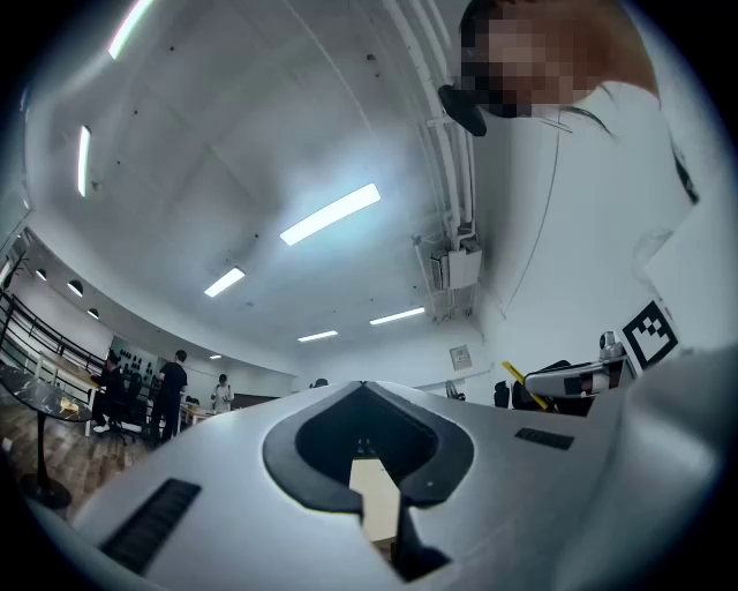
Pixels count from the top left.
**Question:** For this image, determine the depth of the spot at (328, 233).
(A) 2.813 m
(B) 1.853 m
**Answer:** A

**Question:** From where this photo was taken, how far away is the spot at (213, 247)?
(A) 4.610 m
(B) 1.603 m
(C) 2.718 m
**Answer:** C

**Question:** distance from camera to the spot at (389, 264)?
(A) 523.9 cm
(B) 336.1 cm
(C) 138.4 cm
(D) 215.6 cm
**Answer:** B

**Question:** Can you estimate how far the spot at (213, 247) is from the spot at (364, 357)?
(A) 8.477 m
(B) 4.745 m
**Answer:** B

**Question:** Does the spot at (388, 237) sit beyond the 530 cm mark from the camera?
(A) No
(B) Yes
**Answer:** A

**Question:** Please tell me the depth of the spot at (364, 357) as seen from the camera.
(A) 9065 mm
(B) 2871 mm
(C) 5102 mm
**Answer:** C

